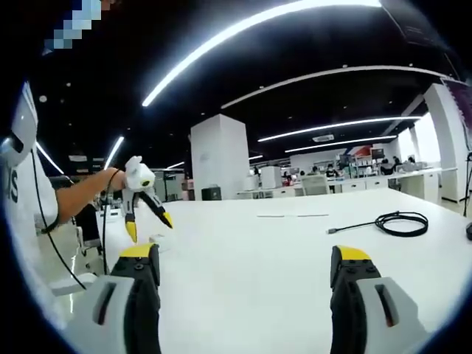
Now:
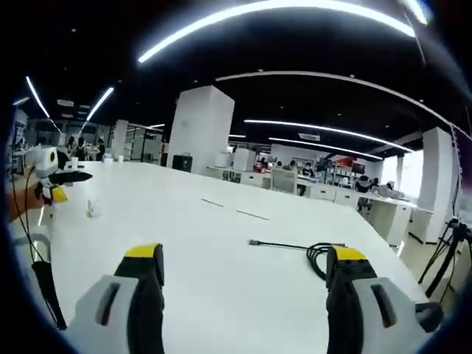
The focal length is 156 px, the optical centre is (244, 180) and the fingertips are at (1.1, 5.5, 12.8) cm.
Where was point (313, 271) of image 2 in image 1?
[389, 234]
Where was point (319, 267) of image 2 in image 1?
[391, 229]
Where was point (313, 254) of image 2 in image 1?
[381, 224]
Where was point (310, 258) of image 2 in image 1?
[381, 227]
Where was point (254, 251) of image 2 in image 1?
[337, 237]
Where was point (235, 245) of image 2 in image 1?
[319, 238]
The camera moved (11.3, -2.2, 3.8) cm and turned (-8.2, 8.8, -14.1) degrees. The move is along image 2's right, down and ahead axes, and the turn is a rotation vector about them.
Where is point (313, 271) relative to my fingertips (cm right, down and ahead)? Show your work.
In image 1: (389, 234)
Lens distortion: too large to triangulate
Estimated depth ~ 24.2 cm
Right of the camera ~ 13.4 cm
Down from the camera ~ 17.8 cm
Offset = (right, down, depth) - fingertips = (13.4, 17.8, 24.2) - (1.1, 5.5, 12.8) = (12.3, 12.3, 11.4) cm
Between the fingers? no
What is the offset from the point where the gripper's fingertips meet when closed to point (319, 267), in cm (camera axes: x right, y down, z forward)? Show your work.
In image 1: (391, 229)
Lens distortion: too large to triangulate
Estimated depth ~ 25.5 cm
Right of the camera ~ 15.2 cm
Down from the camera ~ 17.8 cm
Offset = (right, down, depth) - fingertips = (15.2, 17.8, 25.5) - (1.1, 5.5, 12.8) = (14.1, 12.3, 12.7) cm
Between the fingers? no
